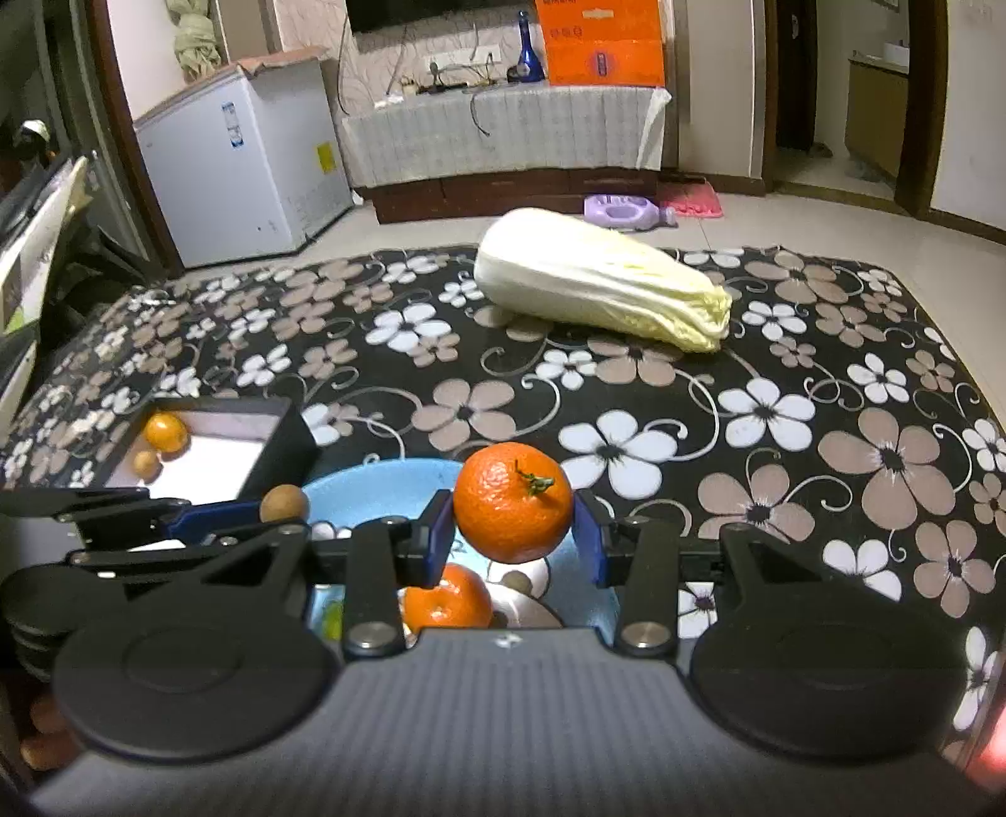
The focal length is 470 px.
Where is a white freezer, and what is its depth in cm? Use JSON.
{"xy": [251, 163], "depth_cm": 152.0}
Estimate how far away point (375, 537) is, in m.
0.091
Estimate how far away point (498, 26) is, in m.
1.548
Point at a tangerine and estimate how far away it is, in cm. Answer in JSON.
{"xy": [511, 500], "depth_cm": 13.0}
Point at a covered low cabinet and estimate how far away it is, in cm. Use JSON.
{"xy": [503, 132], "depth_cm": 151.8}
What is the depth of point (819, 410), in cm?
27.6
